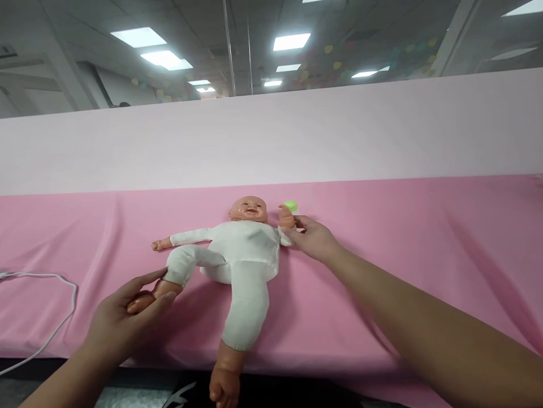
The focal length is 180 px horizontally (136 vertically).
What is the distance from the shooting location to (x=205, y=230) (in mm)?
478

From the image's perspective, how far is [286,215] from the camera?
40.7cm

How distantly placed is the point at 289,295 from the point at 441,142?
215.4cm

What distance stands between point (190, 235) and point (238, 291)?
0.252 meters

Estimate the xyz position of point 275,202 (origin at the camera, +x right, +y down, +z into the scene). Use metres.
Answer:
(0.013, -0.006, 0.720)

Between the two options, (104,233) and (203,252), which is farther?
(104,233)

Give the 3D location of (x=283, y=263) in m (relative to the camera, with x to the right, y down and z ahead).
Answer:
(0.024, 0.178, 0.418)

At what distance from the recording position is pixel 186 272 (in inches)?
11.06

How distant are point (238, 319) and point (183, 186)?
85.9 centimetres

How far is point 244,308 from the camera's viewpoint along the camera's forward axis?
0.260 meters

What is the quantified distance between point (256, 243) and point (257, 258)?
0.164ft

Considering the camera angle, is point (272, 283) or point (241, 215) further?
point (241, 215)

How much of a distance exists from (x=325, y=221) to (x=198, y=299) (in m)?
0.437

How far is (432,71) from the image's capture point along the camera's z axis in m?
1.785

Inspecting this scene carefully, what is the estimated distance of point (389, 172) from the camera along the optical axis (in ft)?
4.782

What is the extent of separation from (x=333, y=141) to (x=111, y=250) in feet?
4.377

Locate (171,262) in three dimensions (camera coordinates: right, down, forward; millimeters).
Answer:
(-173, 135, 287)

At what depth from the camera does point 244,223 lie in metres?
0.455

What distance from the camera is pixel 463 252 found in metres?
0.488

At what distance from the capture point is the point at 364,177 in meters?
1.309

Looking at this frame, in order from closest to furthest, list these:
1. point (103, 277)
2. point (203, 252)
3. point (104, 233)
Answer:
point (203, 252)
point (103, 277)
point (104, 233)

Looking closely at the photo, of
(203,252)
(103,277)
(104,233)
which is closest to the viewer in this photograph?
(203,252)

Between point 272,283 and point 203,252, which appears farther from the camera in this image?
point 272,283
